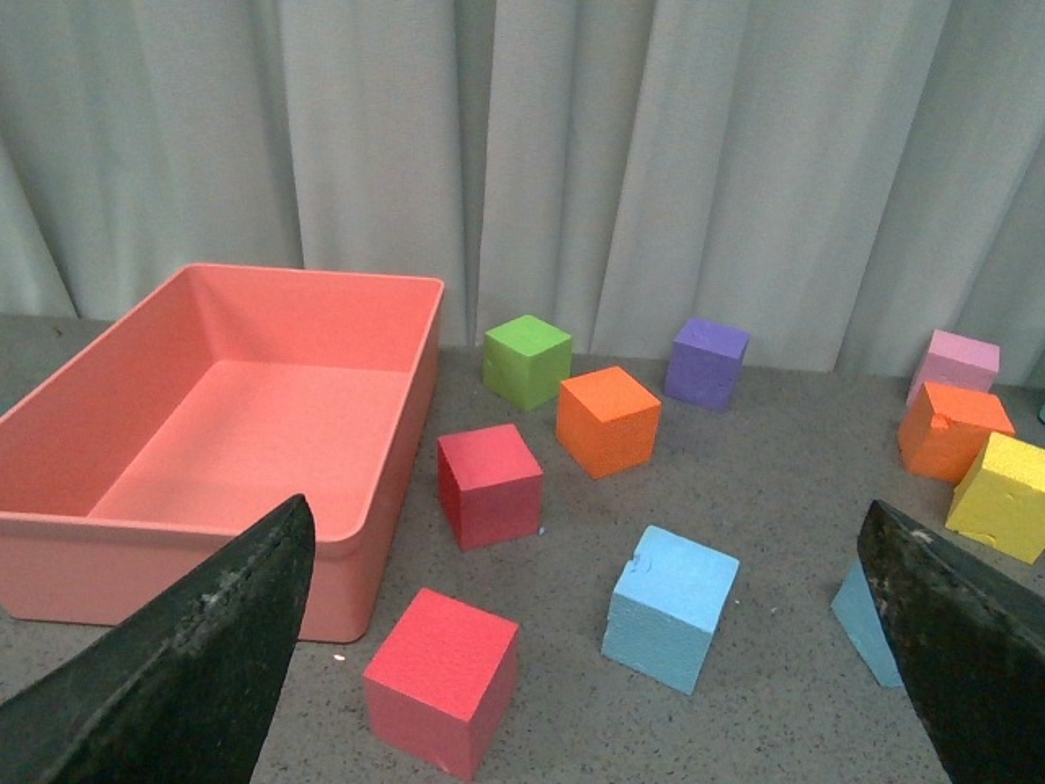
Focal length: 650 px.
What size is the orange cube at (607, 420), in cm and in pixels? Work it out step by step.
Actual size: about 9.4 cm
Endpoints: (557, 437), (660, 403)
Size in pixels = sqrt((660 - 557)^2 + (437 - 403)^2) = 108 px
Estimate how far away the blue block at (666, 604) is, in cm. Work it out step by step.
Actual size: about 8.2 cm
Endpoints: (642, 671), (690, 541)
Size in pixels = sqrt((690 - 642)^2 + (671 - 541)^2) = 139 px
Distance = focal length * actual size / size in pixels = 650 * 8.2 / 139 = 38.3 cm
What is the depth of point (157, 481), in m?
0.507
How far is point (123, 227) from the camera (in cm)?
67.9
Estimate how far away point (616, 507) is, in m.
0.511
